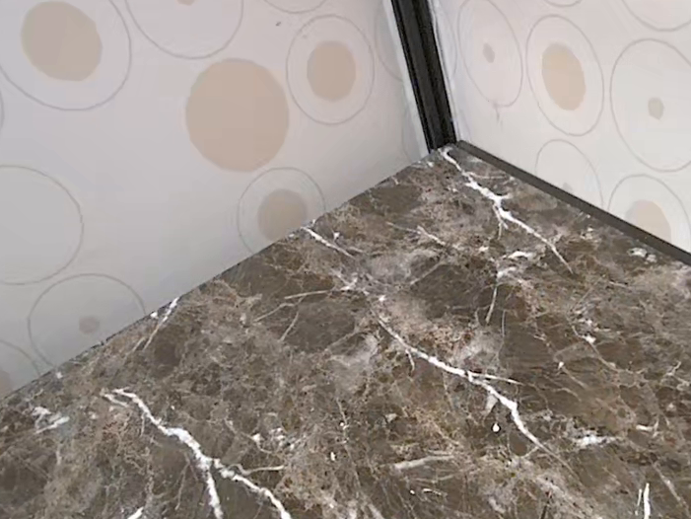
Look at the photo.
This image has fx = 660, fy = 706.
Operator: Guess how far pixel (34, 447) is from the lens. Measure in centimetres.
Robot: Looks like 60.3 centimeters.
Operator: Give the depth of pixel (218, 44) relative to the camera. Measure in centimetres.
Robot: I'd estimate 72.2 centimeters.
Operator: What's the range from the camera to pixel (147, 250)? Measure in centimetres.
Robot: It's roughly 75.7 centimeters from the lens.
Operator: Between pixel (147, 250) and pixel (218, 44), how far is it? Measure in centimetres.
Robot: About 20.4 centimeters.
Operator: how much farther is pixel (428, 175) compared to pixel (650, 424)
Measure in centimetres.
Robot: Pixel (428, 175) sits 34.7 centimeters further back.
Operator: Estimate depth: pixel (24, 226). Measure in centimetres.
Robot: The depth is 70.0 centimeters.
Operator: Please tell me the depth of pixel (227, 264) as seen from the camera. Measure in centimetres.
Robot: Maybe 80.1 centimeters.
